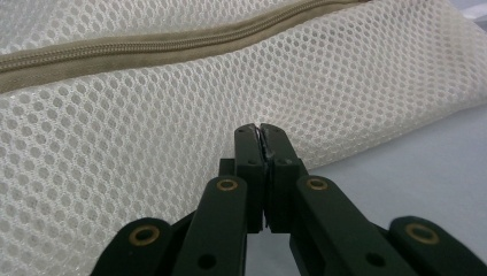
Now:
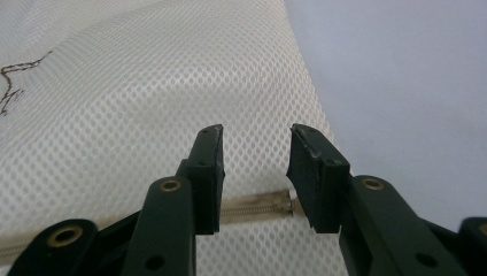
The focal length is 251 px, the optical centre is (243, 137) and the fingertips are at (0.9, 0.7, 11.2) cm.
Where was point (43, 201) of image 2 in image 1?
[50, 40]
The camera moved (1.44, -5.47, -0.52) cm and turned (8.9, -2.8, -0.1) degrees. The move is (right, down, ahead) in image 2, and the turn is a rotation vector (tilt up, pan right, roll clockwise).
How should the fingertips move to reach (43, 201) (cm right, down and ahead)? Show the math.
In image 1: (50, 40)
Lens distortion: small
Corrected for the turn = (50, 40) rotated by (-8.9, 2.8, 0.1) degrees = (77, 85)
Shift in y = 85 - 201 = -116 px
Pixels from centre = 85 - 137 = -52 px
Depth = (focal length · move down - pixels from centre · move ahead) / shift = (251 · (-5.47) - (-52) · (-0.52)) / (-116) = (-1372.97 - 27.04) / (-116) = -1400.01 / (-116) = 12.1 cm
Right of the camera ≈ -9.8 cm
Down from the camera ≈ 3.1 cm
Offset = (right, down, depth) - fingertips = (-9.8, 3.1, 12.1) - (0.9, 0.7, 11.2) = (-10.7, 2.4, 0.9) cm
Between the fingers? no
